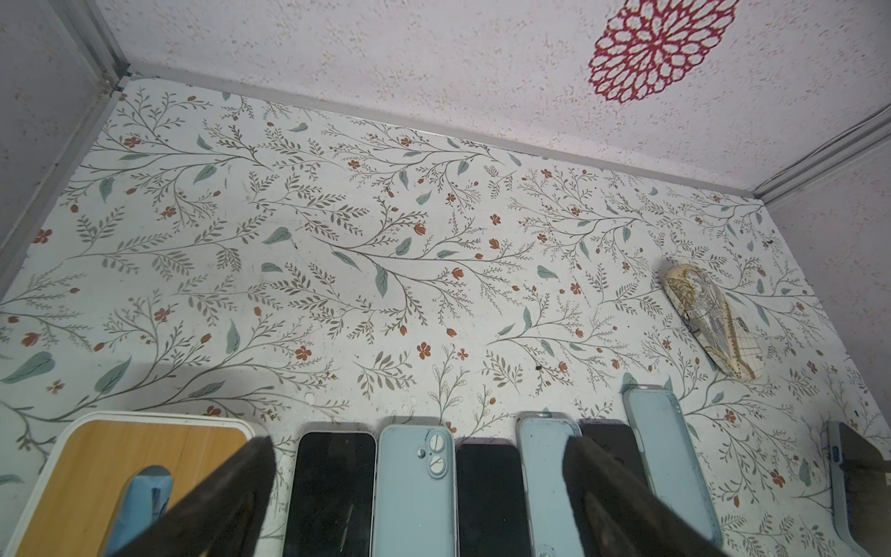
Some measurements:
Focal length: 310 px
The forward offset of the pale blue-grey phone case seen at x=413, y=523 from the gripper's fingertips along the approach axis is 3.6 inches.
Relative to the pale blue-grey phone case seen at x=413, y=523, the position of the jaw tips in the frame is higher.
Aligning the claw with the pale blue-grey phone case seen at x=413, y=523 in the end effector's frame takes 0.4 inches left and 8.6 inches down.
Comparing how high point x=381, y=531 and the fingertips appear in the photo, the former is lower.
